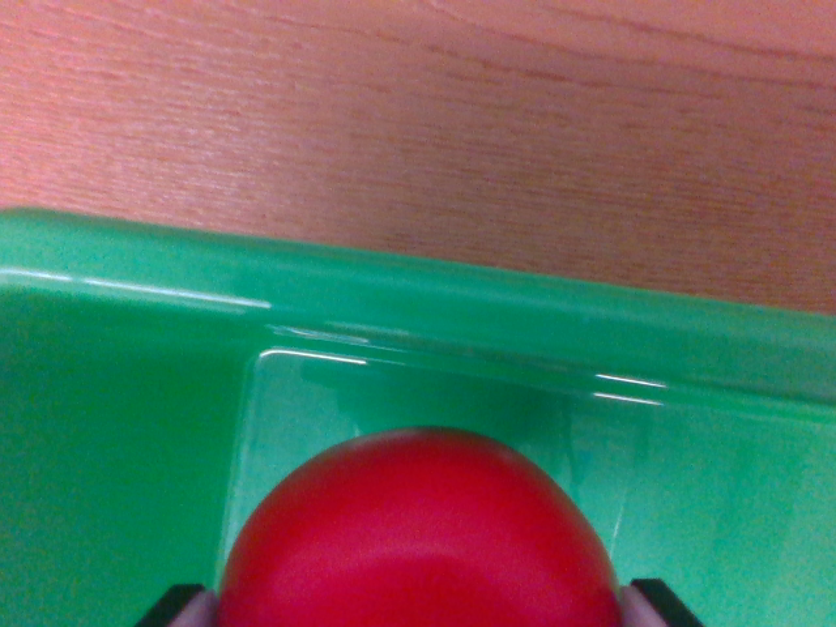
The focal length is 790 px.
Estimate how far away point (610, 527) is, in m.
0.252
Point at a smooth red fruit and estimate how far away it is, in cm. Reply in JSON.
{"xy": [418, 549], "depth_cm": 12.5}
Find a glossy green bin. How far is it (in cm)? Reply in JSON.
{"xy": [118, 431], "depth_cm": 18.5}
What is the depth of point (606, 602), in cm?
13.3
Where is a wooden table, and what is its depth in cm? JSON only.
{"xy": [418, 118], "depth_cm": 24.5}
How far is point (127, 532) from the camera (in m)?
0.197
